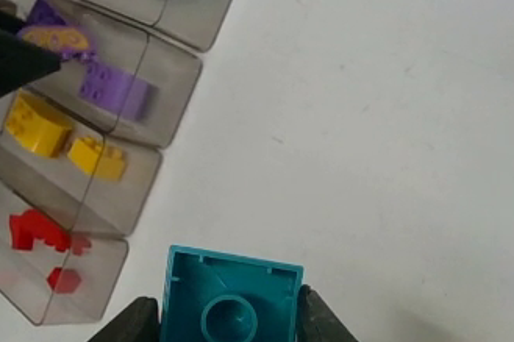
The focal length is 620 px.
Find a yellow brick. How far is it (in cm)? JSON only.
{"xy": [36, 124], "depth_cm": 52.3}
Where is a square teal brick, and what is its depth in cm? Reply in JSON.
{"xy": [227, 330], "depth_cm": 14.4}
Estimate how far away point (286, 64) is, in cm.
42.9
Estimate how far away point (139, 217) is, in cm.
49.8
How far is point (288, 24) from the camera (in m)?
0.43
